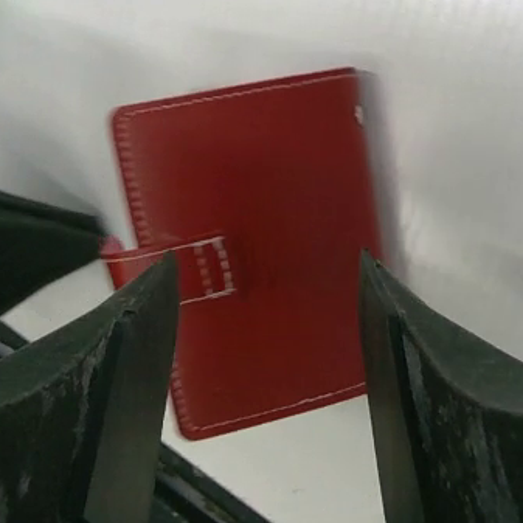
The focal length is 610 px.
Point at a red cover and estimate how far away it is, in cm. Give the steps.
Location: (247, 176)
Edges: (219, 90), (272, 419)
Size in pixels = √((272 − 219)² + (419 − 90)²) = 333 px
Actual size ≈ 11.0 cm
Depth = focal length × actual size ÷ size in pixels = 610 × 11.0 ÷ 333 = 20.2 cm
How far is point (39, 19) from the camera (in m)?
0.276
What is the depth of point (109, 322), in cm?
10.3
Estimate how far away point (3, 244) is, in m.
0.240
